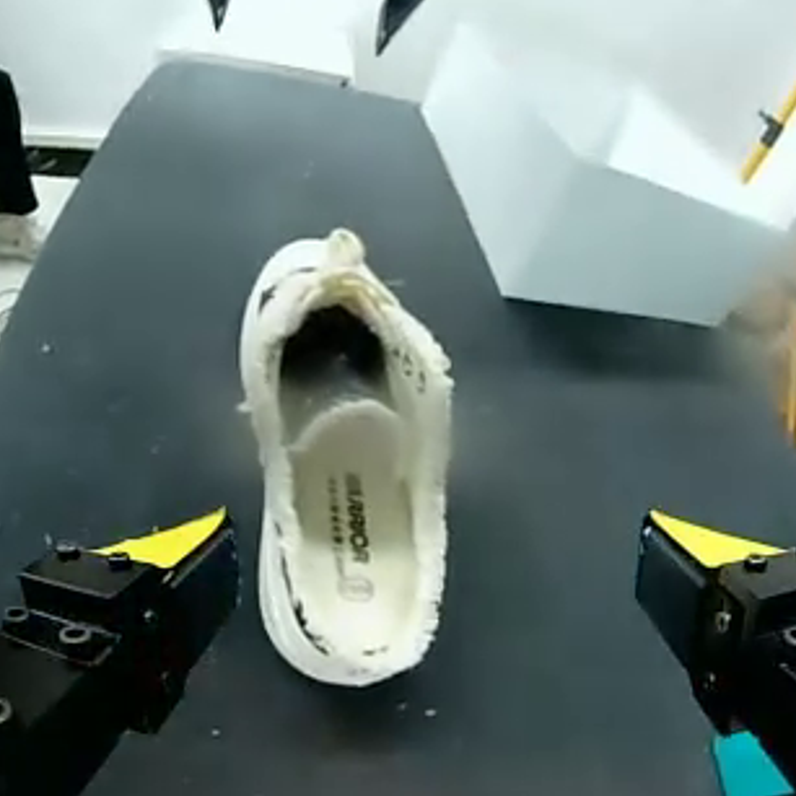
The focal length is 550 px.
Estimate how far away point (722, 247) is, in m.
0.47
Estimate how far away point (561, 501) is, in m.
0.33
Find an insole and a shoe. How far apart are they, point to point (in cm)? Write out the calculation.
Insole: pixel (356, 561), depth ~ 22.4 cm
Shoe: pixel (346, 372), depth ~ 24.2 cm
Gap in the image plane ~ 8.3 cm
Depth gap = 24.2 - 22.4 = 1.8 cm
Distance = sqrt(gap in the image plane**2 + depth gap**2) = sqrt(8.3**2 + 1.8**2) = 8.5 cm
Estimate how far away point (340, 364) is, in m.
0.25
